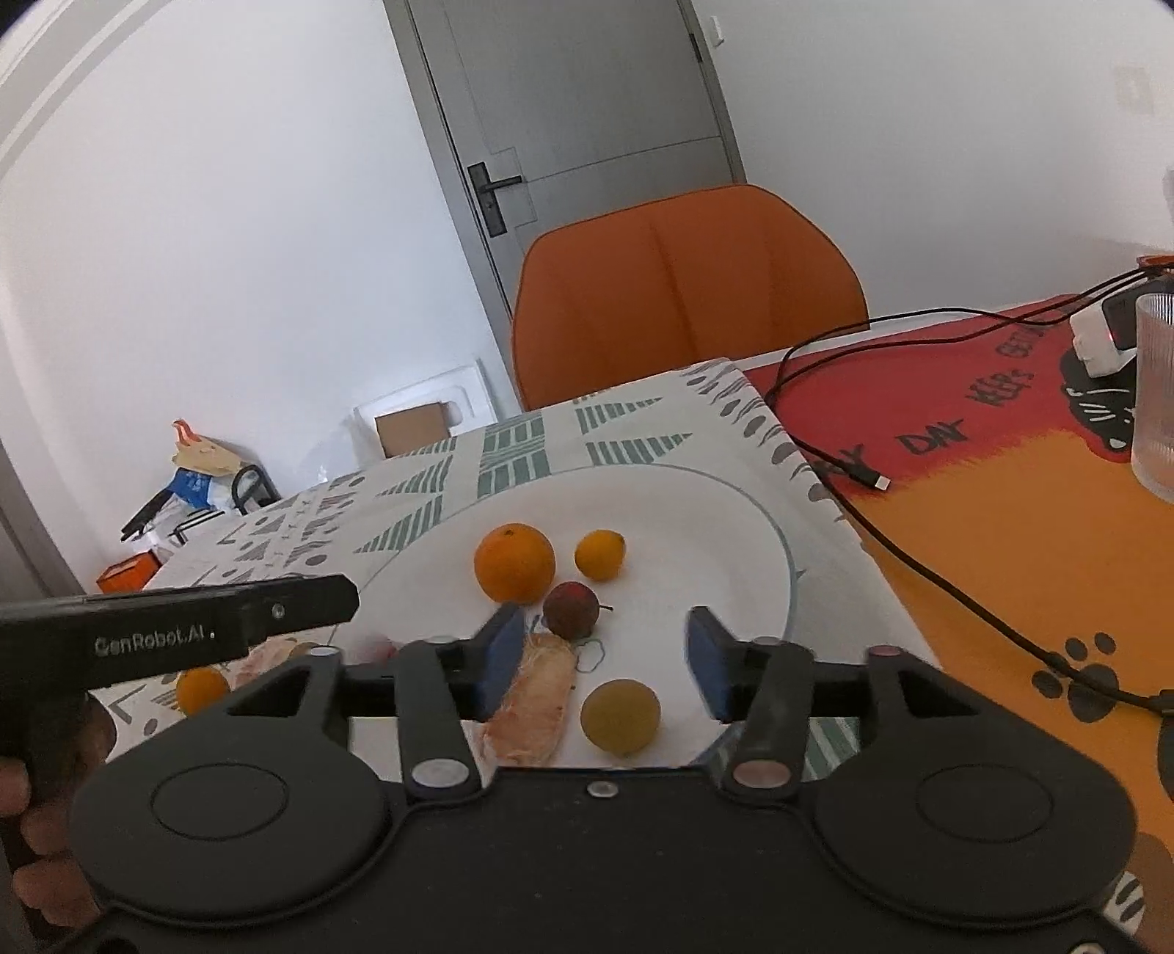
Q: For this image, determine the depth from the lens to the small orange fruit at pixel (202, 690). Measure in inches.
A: 9.6 in.
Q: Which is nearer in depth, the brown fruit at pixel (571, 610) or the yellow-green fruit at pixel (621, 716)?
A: The yellow-green fruit.
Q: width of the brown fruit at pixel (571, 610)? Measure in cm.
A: 2.5 cm.
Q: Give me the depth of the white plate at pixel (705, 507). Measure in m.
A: 0.252 m.
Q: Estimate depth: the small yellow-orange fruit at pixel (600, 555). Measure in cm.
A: 25.9 cm.
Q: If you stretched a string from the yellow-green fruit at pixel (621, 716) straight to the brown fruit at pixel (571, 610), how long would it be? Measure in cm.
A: 6.5 cm.
